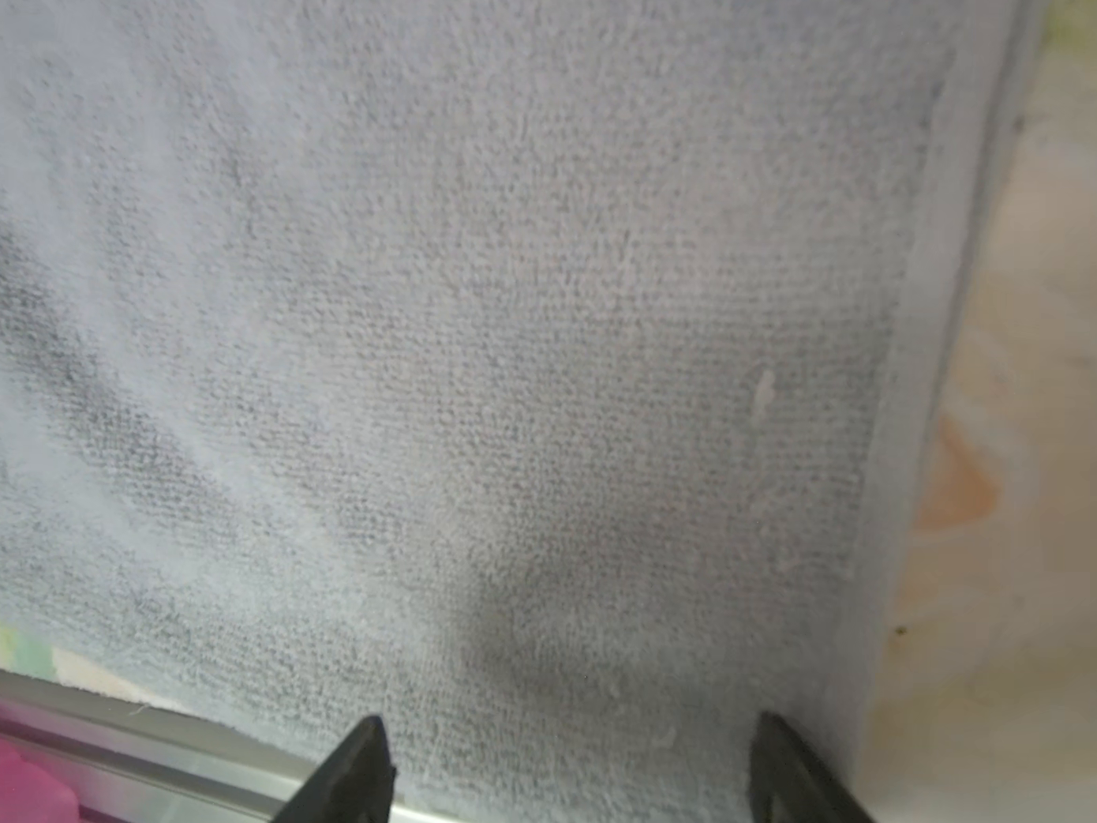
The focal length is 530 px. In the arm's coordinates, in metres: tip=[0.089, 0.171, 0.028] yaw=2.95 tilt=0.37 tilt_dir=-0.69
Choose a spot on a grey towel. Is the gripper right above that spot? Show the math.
Grey towel: at (392, 293)
Going straight down, the gripper lands at: (586, 689)
Gap right in the picture ≈ -0.040 m
Gap up in the picture ≈ 0.072 m
Picture right, in the arm's axes = (cos(yaw), sin(yaw)) = (cos(2.95), sin(2.95)) = (-0.982, 0.190)
Picture up, in the arm's axes = (-sin(yaw), cos(yaw)) = (-0.190, -0.982)
Move = gap right × picture right + gap up × picture up = -0.040 × (-0.982, 0.190) + 0.072 × (-0.190, -0.982) = (0.026, -0.078) m
New position = tip + move = (0.089, 0.171) + (0.026, -0.078) = (0.115, 0.093) m
Distance to move = √(0.026² + (-0.078)²) = 0.082 m
Lined up (within 0.02 m)? 0.082 ≥ 0.02, so no
